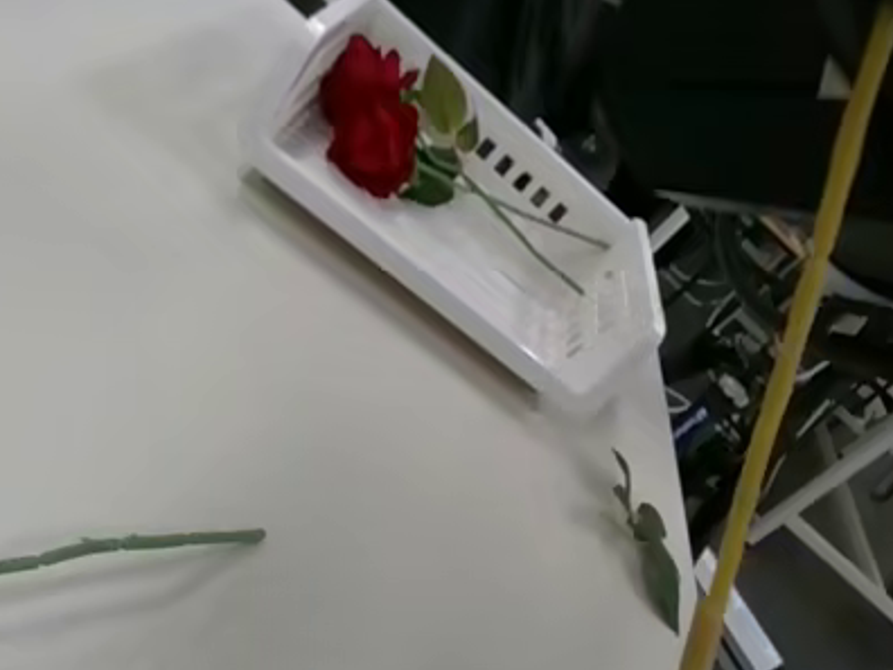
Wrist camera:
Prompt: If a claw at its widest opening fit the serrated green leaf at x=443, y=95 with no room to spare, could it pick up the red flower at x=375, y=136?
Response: no

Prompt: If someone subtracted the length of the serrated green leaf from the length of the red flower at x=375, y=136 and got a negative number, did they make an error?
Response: yes

